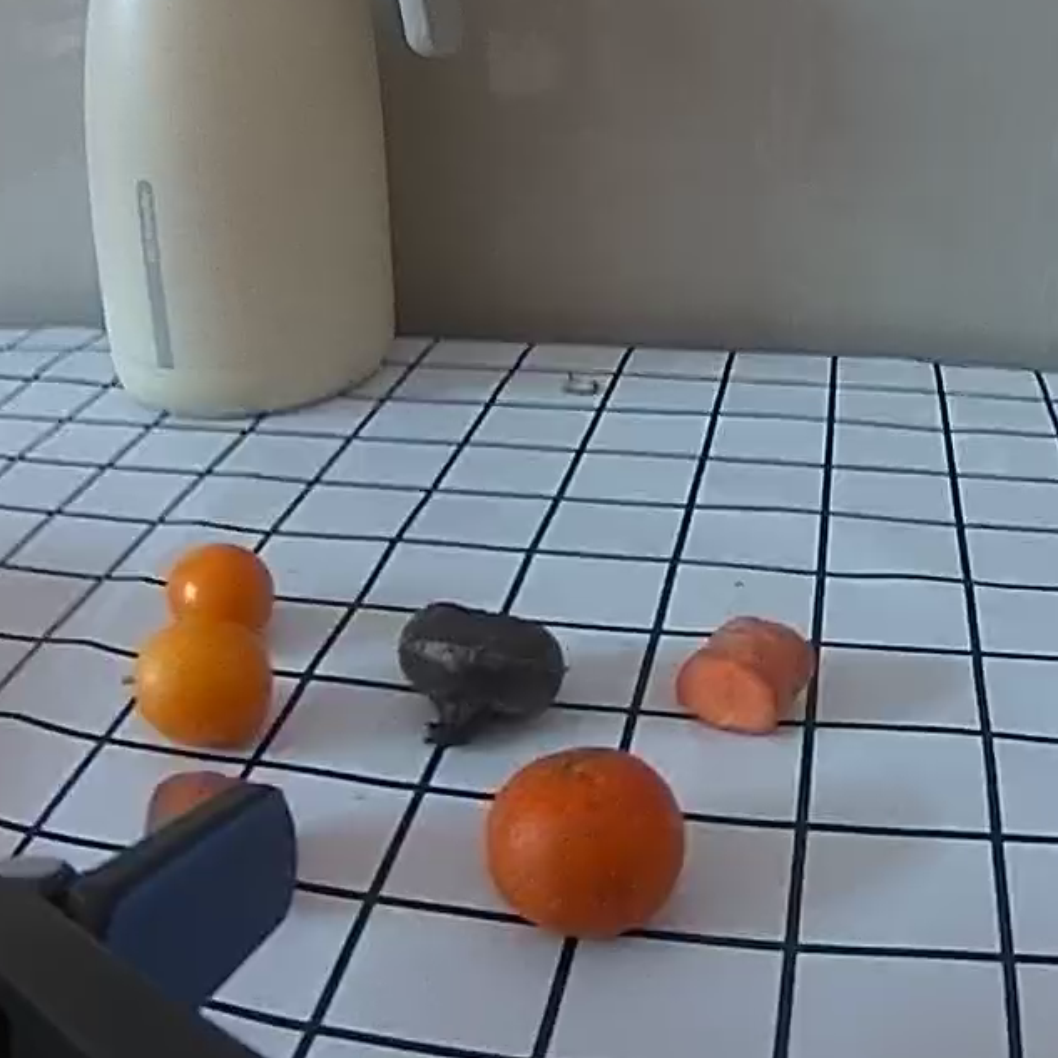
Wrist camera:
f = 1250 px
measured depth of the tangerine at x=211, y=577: 0.342 meters
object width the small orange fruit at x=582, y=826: 0.041 meters
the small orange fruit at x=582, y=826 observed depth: 0.247 meters
